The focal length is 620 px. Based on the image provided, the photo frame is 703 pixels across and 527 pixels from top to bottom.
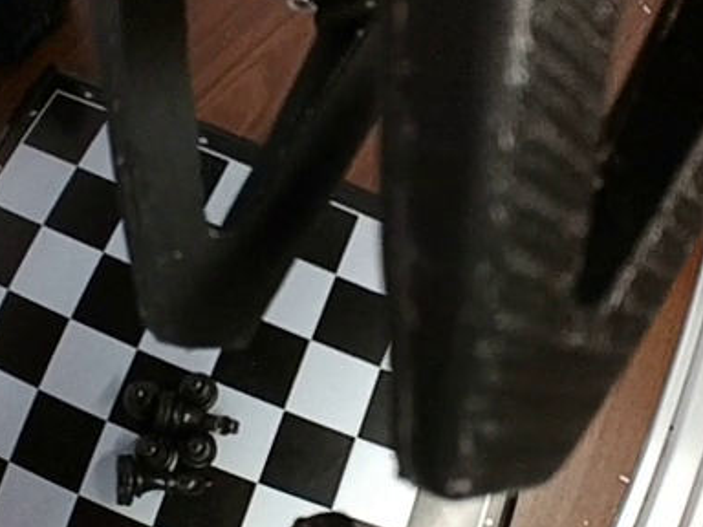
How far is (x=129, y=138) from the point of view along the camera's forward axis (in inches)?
2.86

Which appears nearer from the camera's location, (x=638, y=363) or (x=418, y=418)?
(x=418, y=418)

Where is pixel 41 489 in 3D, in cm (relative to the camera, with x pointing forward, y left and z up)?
(20.9, 12.3, -8.5)

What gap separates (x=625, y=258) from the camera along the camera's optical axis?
42mm

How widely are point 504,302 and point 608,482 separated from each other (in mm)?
294

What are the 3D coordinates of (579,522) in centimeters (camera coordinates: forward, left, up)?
(26.9, -11.1, -12.6)

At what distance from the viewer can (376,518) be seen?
23.4 cm

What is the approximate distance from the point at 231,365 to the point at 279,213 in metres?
0.17

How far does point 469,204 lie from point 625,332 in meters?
0.02

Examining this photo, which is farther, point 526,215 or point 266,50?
point 266,50

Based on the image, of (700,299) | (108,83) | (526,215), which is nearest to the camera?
(526,215)

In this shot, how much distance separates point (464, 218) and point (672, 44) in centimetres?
3.5

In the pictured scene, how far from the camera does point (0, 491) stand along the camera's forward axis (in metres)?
0.20

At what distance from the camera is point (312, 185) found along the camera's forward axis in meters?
0.09

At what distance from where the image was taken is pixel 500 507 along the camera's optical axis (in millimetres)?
247

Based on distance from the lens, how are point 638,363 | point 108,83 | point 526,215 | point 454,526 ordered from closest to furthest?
point 526,215, point 108,83, point 454,526, point 638,363

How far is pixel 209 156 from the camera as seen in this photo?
27.6cm

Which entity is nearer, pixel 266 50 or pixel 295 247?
pixel 295 247

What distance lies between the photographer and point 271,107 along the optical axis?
0.31 meters

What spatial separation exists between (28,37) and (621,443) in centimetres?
37.2

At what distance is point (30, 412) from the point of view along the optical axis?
219 mm

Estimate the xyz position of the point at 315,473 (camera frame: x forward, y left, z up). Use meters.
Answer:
(0.236, 0.015, -0.083)
